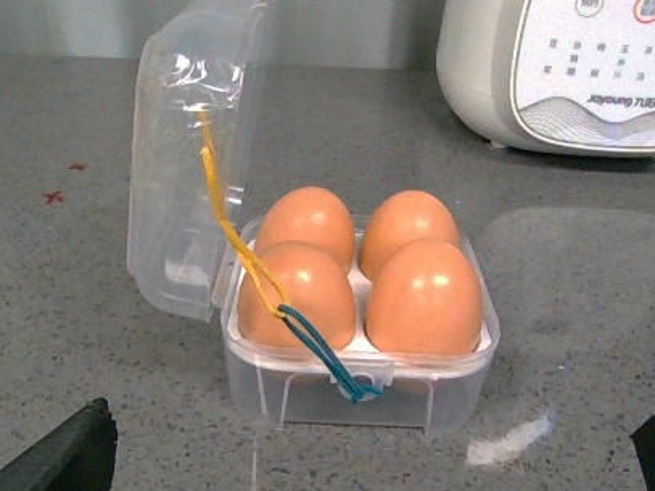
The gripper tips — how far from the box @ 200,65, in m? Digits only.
0.112
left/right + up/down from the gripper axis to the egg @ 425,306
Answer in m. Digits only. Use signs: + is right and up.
+0.028, -0.046
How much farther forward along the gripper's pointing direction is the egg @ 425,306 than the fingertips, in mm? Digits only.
109
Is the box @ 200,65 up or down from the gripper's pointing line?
up
